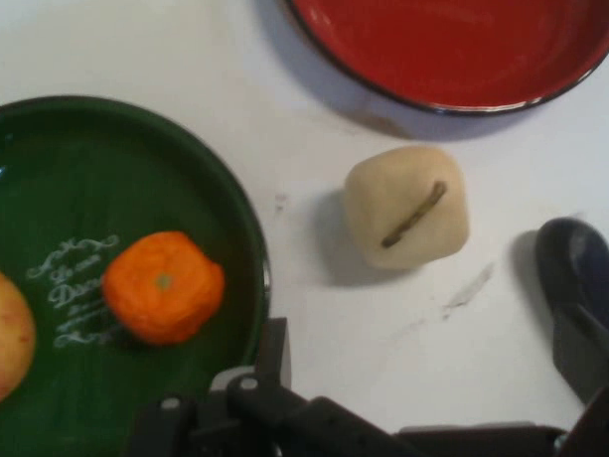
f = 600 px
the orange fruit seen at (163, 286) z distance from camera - 313 mm
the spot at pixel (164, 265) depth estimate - 315 mm
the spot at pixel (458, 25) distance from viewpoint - 418 mm
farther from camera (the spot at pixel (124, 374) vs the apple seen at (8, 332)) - the spot at pixel (124, 374)
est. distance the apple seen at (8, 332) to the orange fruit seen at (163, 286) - 74 mm
